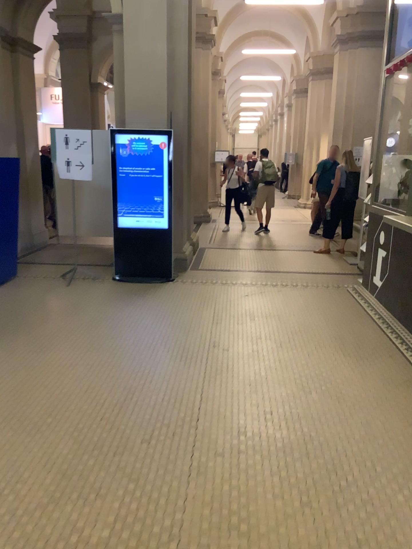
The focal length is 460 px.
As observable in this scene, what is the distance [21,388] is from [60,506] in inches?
45.4

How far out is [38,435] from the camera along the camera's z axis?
8.04 feet

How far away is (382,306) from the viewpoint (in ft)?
14.6

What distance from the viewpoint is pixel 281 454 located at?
7.65 ft

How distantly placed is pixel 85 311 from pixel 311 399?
235 cm

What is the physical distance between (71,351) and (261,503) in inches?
78.9

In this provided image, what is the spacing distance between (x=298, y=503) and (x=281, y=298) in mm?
2863

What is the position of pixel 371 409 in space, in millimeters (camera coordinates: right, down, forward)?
(1003, 853, 2771)

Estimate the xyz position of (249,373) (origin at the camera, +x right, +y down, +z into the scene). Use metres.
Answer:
(0.31, 0.73, 3.20)

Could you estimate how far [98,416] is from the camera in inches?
104

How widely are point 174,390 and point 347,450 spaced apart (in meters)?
1.11

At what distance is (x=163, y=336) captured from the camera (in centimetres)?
380

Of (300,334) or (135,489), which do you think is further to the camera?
(300,334)

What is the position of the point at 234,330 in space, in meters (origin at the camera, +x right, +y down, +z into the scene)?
(0.25, 0.53, 3.95)

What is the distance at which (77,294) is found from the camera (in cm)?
481

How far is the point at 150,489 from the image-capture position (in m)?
2.07

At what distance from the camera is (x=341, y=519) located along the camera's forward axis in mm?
1915

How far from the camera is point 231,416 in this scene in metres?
2.67

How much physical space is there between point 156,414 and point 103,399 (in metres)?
0.38
